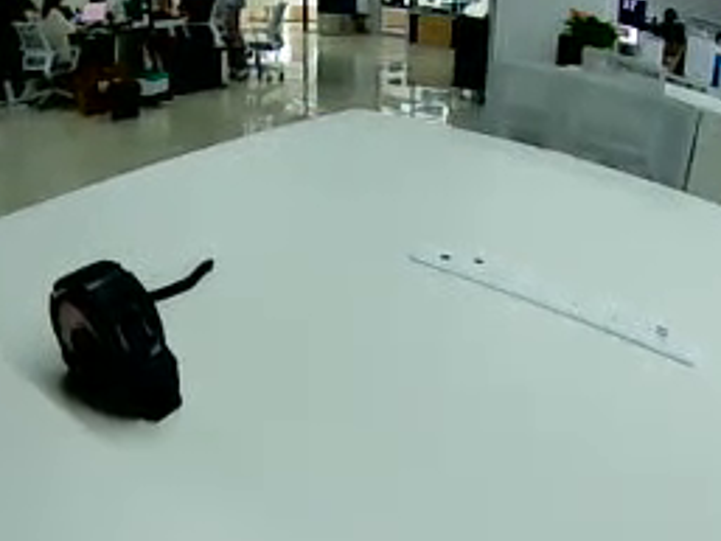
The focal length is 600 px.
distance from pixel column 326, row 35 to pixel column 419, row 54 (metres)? Estimated: 0.95 metres.
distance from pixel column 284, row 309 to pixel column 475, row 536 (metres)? Estimated: 0.26 metres.
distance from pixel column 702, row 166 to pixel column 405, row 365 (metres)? Estimated: 2.86 metres.
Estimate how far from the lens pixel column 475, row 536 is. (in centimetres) About 30 centimetres from the camera.
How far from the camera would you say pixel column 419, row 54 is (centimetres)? It's about 577 centimetres away.
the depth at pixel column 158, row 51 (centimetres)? The camera is 479 centimetres from pixel column 158, row 51.
